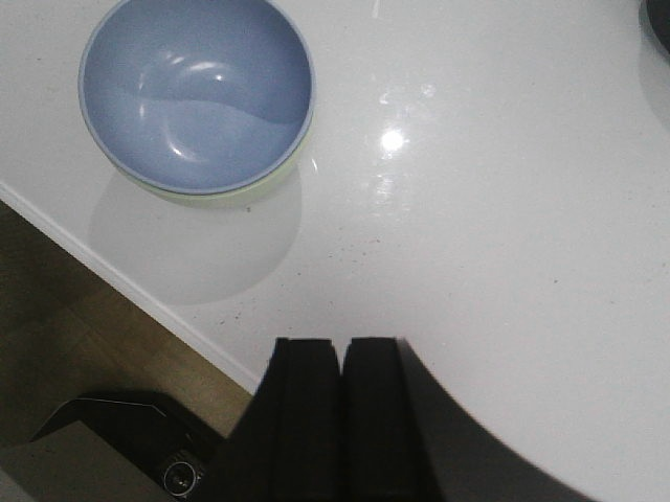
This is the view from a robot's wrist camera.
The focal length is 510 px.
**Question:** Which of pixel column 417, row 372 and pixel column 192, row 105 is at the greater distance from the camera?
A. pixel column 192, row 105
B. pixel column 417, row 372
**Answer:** A. pixel column 192, row 105

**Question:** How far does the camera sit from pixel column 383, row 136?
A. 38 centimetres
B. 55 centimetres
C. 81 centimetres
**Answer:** A. 38 centimetres

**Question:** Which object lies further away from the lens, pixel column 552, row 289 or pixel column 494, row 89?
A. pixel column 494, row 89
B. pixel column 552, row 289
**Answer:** A. pixel column 494, row 89

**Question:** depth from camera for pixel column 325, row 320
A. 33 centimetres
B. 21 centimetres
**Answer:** A. 33 centimetres

